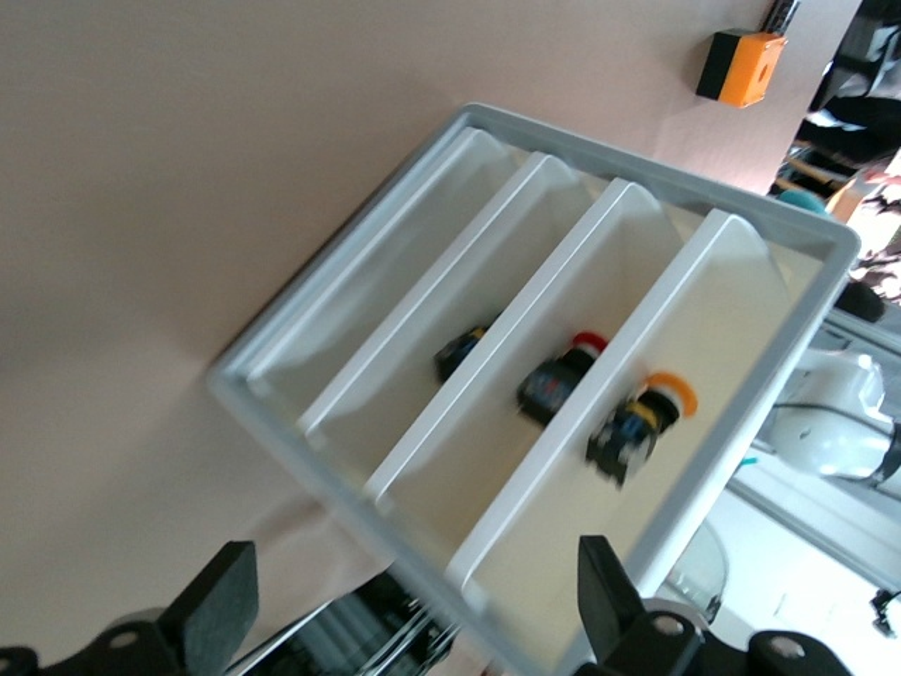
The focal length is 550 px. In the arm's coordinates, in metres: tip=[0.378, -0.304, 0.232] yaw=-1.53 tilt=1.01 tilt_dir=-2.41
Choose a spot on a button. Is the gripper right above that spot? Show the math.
Button: pixel (651, 413)
Spot straight below the gripper: (105, 236)
Gap right in the picture ≈ 0.188 m
Gap up in the picture ≈ -0.113 m
Picture right, in the arm's axes = (cos(yaw), sin(yaw)) = (cos(-1.53), sin(-1.53)) = (0.041, -0.999)
Picture up, in the arm's axes = (-sin(yaw), cos(yaw)) = (0.999, 0.041)
Move = gap right × picture right + gap up × picture up = 0.188 × (0.041, -0.999) + (-0.113) × (0.999, 0.041) = (-0.105, -0.192) m
New position = tip + move = (0.378, -0.304) + (-0.105, -0.192) = (0.273, -0.496) m
Length of the move = √((-0.105)² + (-0.192)²) = 0.219 m
Lined up (within 0.02 m)? 0.219 ≥ 0.02, so no
